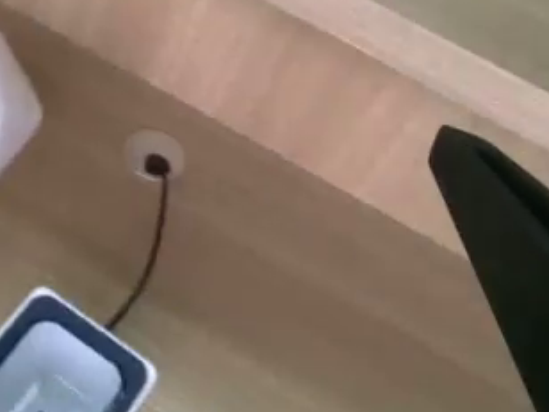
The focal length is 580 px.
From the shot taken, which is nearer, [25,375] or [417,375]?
[25,375]

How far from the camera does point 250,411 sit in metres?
0.427

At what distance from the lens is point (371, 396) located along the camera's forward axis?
475 millimetres

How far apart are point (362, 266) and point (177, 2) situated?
11.13 inches

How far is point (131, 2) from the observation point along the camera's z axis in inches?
19.10

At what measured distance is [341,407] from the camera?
45.9cm

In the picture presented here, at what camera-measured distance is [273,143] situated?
546mm

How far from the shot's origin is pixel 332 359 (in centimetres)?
47.9

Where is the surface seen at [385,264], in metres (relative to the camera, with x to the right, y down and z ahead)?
(0.097, 0.052, 0.560)

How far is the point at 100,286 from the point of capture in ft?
1.410

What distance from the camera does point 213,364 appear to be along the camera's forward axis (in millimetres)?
434

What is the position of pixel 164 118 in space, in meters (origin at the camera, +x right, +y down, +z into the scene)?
(-0.106, -0.085, 0.547)

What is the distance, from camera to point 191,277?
46.6 centimetres

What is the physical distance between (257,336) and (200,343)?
48mm

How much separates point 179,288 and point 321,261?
13.7 cm

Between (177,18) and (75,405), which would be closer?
(75,405)

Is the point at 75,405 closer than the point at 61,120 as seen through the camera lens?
Yes

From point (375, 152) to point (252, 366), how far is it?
206 mm

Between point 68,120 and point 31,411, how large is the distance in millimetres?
276

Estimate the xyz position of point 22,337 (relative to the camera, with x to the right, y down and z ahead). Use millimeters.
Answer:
(-149, 79, 325)

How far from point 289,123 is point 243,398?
0.771 feet
